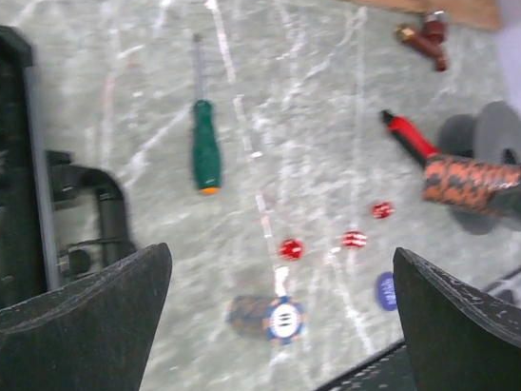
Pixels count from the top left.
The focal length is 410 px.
Question: Is the blue round button located at <382, 294> positioned to the left or right of the gripper in this frame?
Answer: right

Question: Check whether the red die located at <355, 240> lies right of the TCP. Reply YES or NO.
Answer: YES

Question: How far is the blue round button located at <382, 294> beyond where the jaws currently end, along the gripper axis in mm? Just the number.
Answer: 158

Question: How far should I advance the hand so its fingertips are level with the red die located at <355, 240> in mm? Just the number.
Answer: 196

